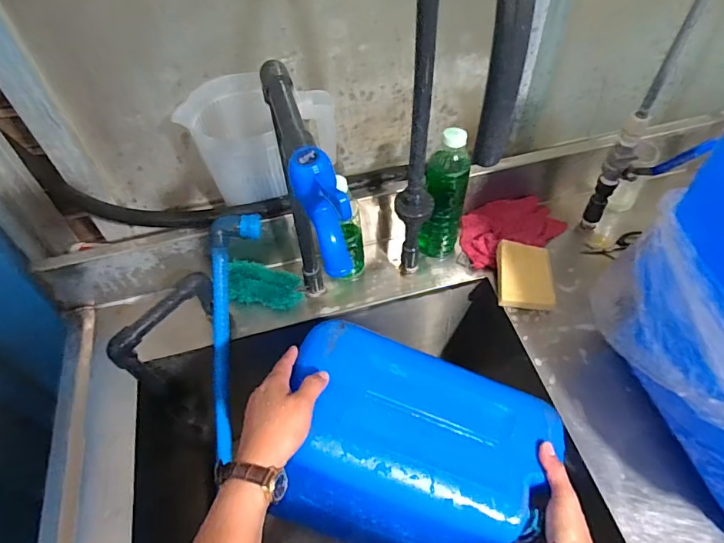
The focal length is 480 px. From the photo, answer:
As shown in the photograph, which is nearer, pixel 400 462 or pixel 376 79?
pixel 400 462

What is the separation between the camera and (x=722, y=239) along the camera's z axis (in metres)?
0.420

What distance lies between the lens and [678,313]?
18.25 inches

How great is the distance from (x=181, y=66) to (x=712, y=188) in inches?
24.90

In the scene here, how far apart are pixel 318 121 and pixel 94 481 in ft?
1.710

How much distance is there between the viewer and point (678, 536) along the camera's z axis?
0.513 metres

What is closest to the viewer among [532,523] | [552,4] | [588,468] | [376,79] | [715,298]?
[715,298]

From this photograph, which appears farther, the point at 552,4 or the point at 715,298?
the point at 552,4

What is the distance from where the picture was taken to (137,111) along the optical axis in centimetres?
66.5

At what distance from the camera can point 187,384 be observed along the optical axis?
0.792 metres

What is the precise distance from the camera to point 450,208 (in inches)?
27.03

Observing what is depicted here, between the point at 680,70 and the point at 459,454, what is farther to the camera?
the point at 680,70

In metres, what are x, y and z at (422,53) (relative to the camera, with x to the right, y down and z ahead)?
(0.058, -0.210, 0.456)

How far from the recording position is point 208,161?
0.644 metres

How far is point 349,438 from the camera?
0.478m

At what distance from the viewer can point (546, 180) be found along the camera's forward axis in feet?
2.708

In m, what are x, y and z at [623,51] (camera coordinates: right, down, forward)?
(0.417, -0.349, 0.744)

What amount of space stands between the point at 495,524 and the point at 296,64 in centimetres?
61.3

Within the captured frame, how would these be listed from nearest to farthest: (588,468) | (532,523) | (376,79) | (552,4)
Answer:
1. (532,523)
2. (588,468)
3. (552,4)
4. (376,79)

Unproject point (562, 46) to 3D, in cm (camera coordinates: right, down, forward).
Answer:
(29.8, -33.3, 69.6)

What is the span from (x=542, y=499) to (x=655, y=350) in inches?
7.84

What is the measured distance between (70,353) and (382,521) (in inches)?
19.21

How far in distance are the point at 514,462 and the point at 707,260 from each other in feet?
0.901
